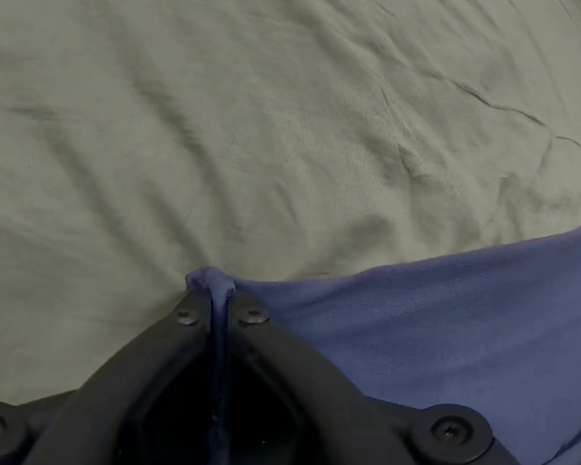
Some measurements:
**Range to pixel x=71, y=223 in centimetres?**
The depth is 8.6 cm.

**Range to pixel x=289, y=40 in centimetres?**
The depth is 12.8 cm.

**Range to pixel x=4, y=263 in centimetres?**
The depth is 7.7 cm.

